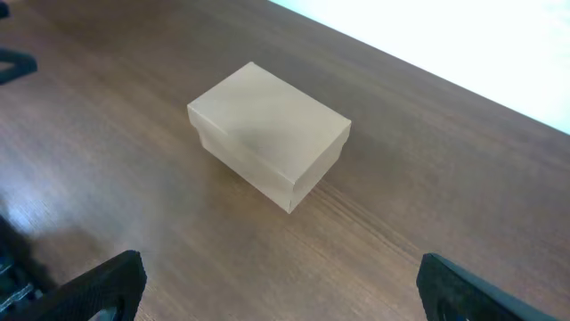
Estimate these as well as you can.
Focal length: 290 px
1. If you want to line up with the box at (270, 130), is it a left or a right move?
left
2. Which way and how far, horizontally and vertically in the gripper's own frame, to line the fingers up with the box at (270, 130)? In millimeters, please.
left by 19 millimeters, then down by 57 millimeters
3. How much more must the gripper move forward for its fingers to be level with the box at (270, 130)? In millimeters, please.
304 millimeters
